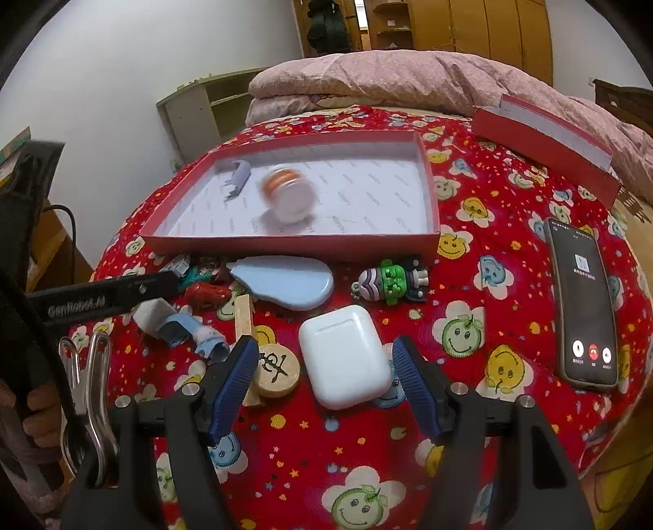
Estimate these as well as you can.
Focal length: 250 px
### What's the z-distance of pixel (284,256) from the camera?
(A) 180 millimeters
(B) 360 millimeters
A

### Depth estimate for pixel (393,271), please.
(A) 220 millimeters
(B) 70 millimeters
(C) 103 millimeters
(D) 150 millimeters
D

### What's the depth to pixel (185,275)?
(A) 192 millimeters
(B) 97 millimeters
A

### How much distance lies between pixel (282,403) and pixel (185,275), point to point?
(A) 59 millimeters
(B) 135 millimeters
(C) 89 millimeters
(D) 39 millimeters
B

### Measure pixel (284,256) to pixel (163,292), straight line.
(A) 59 millimeters
(B) 93 millimeters
B

### How distant is pixel (449,418) from pixel (151,429)?
(A) 162 millimeters
(B) 97 millimeters
B

